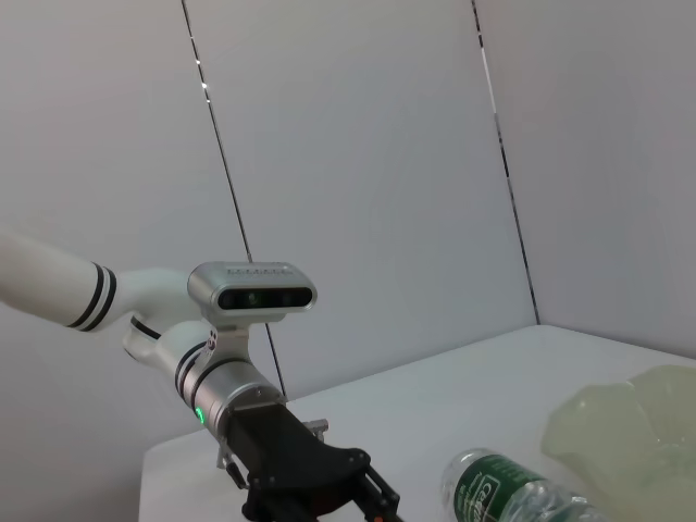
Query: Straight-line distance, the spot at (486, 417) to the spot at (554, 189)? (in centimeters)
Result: It comes to 34.3 centimeters.
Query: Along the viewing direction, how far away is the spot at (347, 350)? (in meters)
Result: It's 0.954 meters away.
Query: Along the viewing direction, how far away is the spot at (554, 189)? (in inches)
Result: Estimated at 34.8 inches.
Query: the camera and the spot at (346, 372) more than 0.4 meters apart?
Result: Yes
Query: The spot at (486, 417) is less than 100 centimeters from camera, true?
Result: Yes
